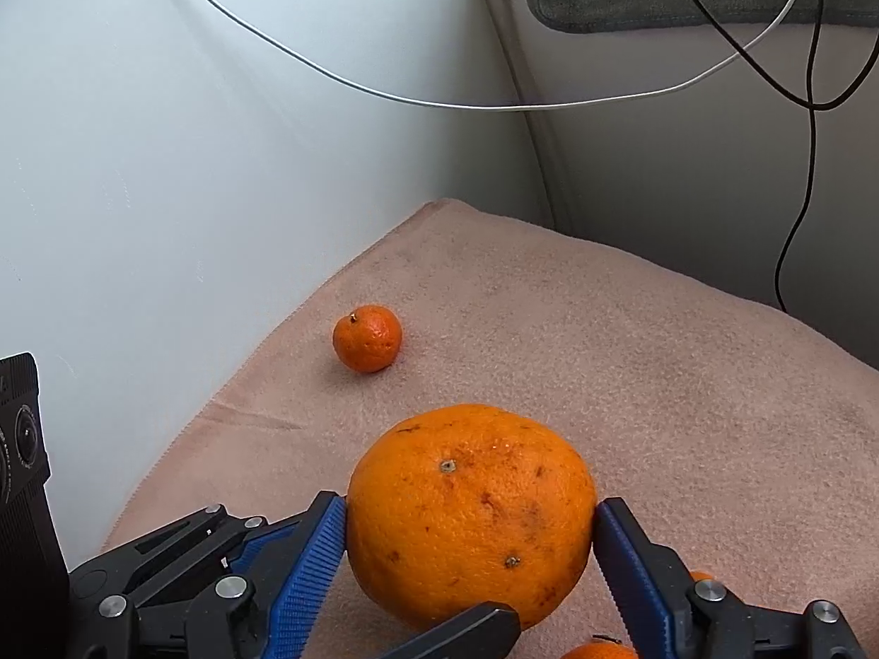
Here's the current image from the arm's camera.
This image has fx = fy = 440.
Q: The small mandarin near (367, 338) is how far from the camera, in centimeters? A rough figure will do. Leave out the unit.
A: 24
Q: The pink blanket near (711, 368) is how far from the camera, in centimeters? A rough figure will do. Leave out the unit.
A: 18
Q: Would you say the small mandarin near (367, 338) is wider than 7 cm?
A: Nope.
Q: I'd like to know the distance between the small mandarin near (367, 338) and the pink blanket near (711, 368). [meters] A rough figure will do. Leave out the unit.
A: 0.18
